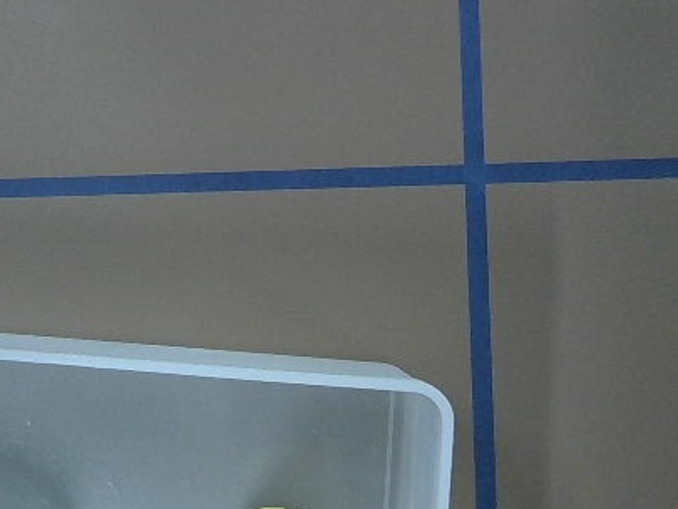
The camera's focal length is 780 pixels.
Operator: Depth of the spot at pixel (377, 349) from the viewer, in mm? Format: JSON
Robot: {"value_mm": 395}
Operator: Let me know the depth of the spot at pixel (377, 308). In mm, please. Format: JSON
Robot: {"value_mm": 395}
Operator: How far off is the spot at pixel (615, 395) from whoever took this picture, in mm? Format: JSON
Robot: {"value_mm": 394}
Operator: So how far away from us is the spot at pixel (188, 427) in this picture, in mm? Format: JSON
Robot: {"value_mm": 396}
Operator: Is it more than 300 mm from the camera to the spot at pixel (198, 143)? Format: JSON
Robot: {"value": true}
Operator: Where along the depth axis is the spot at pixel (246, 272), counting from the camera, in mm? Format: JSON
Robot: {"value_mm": 396}
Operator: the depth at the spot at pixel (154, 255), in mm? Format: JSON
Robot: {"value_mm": 397}
